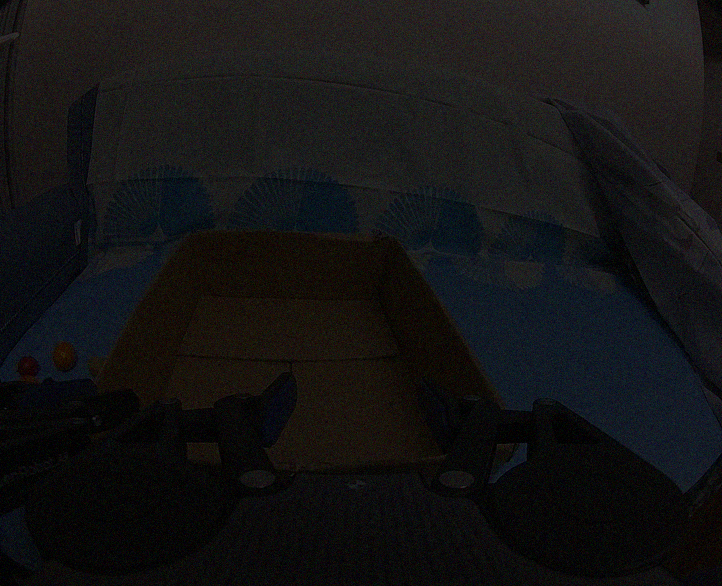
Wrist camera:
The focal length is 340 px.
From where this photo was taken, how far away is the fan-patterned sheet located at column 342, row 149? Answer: 64.3 cm
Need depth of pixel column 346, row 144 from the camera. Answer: 64.1 cm
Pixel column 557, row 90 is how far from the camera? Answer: 76.6 cm
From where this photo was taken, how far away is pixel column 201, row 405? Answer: 30.8 cm
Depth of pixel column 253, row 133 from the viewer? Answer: 59.6 cm
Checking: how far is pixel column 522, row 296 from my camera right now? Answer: 62.5 cm
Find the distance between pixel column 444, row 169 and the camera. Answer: 69.1 cm
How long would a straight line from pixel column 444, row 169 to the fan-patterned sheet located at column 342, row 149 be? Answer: 23.0 cm
